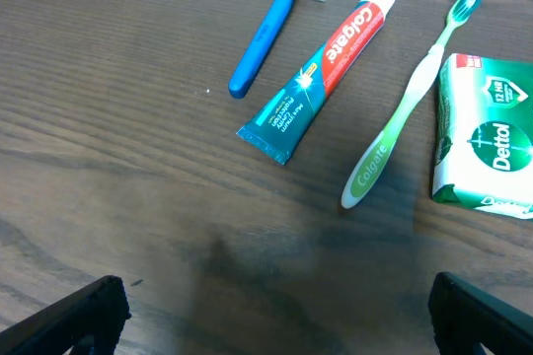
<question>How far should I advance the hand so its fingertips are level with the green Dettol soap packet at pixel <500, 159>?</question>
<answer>Only counting the approach direction, the green Dettol soap packet at pixel <500, 159> is forward of the fingertip plane by 6.9 cm.</answer>
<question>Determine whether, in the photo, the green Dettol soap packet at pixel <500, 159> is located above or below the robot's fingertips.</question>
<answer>The green Dettol soap packet at pixel <500, 159> appears above the robot's fingertips in the photo.</answer>
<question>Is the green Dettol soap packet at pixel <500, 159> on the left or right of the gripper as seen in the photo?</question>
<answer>Compared with the jaws, the green Dettol soap packet at pixel <500, 159> is off to the right.</answer>
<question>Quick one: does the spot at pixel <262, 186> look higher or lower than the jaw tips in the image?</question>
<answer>The spot at pixel <262, 186> is higher in the image.</answer>
